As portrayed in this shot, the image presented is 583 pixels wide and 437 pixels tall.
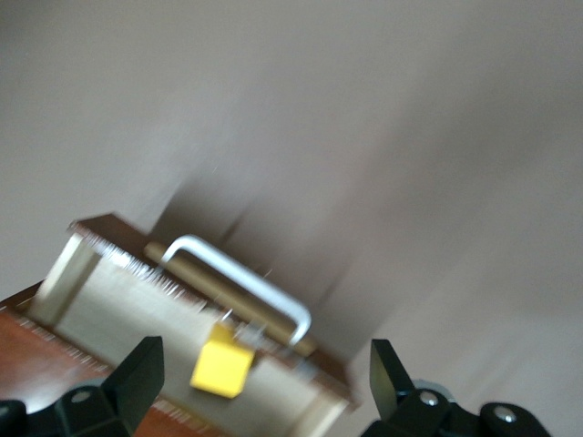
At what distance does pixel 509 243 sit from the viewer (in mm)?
503

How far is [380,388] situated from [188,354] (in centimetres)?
33.0

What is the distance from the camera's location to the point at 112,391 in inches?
4.44

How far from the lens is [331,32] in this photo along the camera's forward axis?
0.457 meters

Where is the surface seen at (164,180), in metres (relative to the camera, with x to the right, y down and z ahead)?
(-0.181, -0.055, 0.493)

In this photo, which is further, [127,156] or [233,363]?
[127,156]

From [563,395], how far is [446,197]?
0.372 metres

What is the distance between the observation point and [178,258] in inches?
14.11

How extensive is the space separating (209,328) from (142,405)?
0.917 ft

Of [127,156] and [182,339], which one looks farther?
[127,156]

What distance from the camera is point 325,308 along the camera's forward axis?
524mm

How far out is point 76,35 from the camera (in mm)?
461

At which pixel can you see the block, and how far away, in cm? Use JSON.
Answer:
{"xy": [221, 362], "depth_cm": 36.2}

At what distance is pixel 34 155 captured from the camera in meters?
0.490

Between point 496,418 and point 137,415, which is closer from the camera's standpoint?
point 496,418

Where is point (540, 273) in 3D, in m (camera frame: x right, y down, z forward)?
(0.361, 0.079, 0.510)

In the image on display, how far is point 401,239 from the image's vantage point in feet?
1.654

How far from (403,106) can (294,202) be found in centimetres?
19.5
